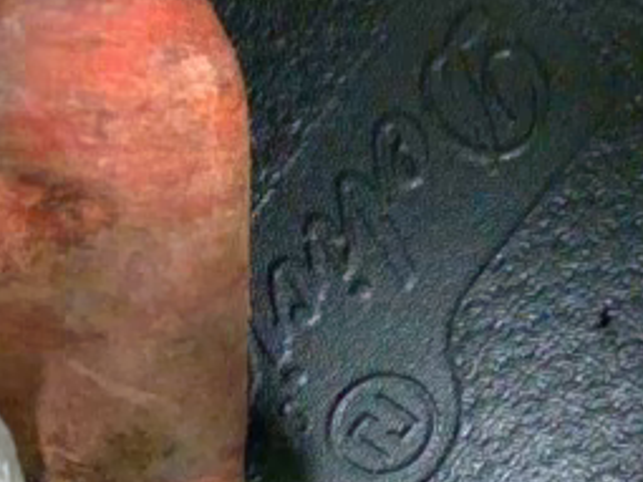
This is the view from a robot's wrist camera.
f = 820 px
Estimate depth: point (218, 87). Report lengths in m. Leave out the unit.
0.070
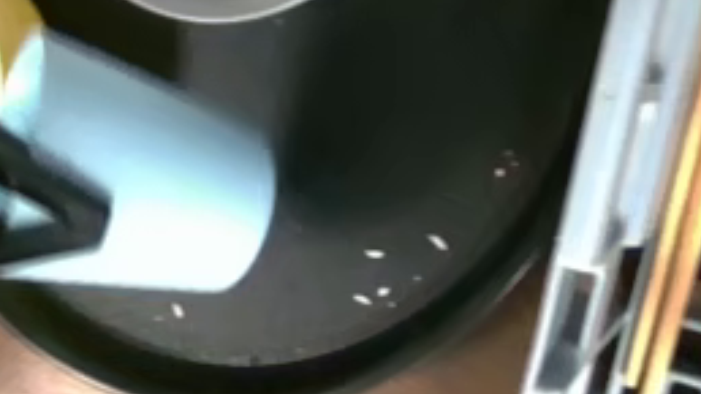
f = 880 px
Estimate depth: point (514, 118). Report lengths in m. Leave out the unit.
0.300
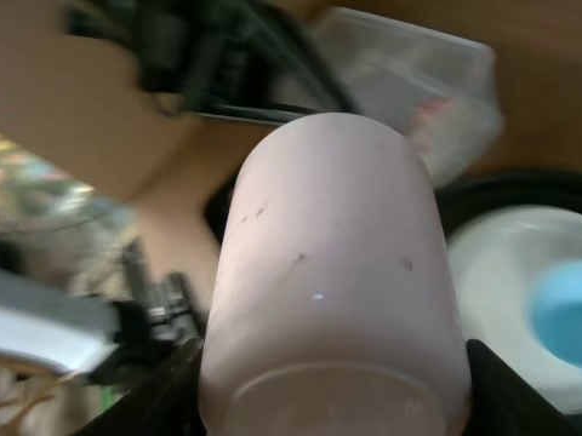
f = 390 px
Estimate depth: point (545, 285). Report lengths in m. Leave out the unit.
0.280
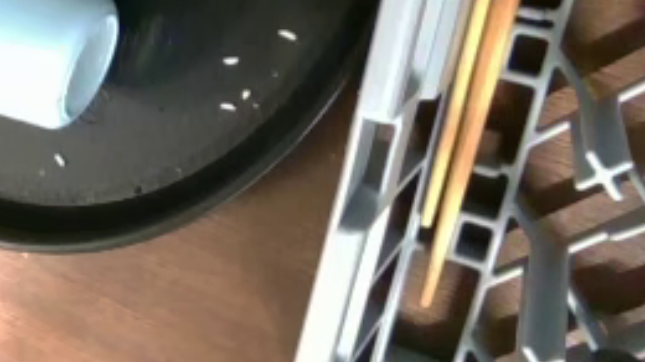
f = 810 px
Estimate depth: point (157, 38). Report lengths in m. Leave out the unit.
0.322
